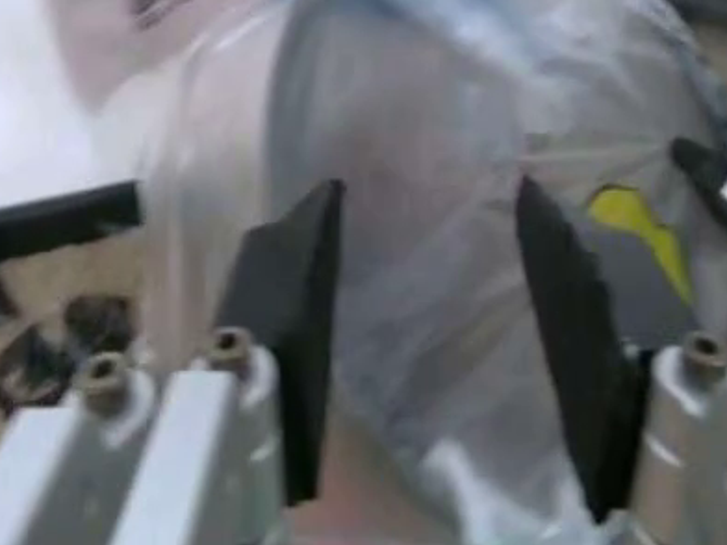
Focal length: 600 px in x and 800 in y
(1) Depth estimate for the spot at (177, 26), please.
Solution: 45.2 cm
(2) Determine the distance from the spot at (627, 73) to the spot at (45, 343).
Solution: 49.6 cm
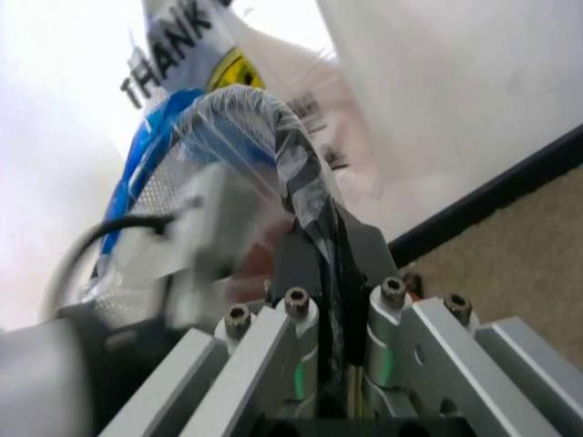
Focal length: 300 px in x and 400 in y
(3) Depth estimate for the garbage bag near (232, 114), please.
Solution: 15.5 cm
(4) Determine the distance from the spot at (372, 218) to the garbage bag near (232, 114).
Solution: 39.0 cm
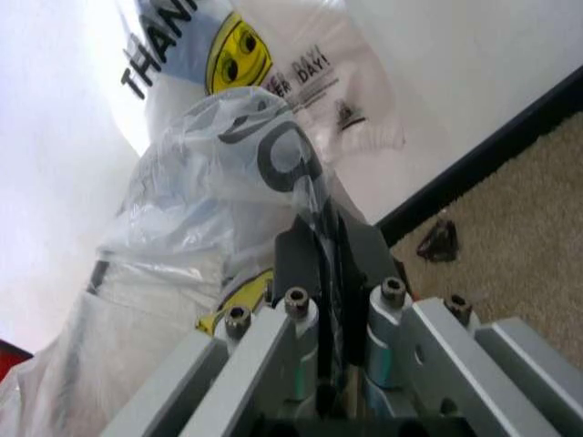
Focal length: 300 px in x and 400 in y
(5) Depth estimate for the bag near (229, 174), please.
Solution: 14.2 cm
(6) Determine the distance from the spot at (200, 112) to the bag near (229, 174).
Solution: 3.5 cm
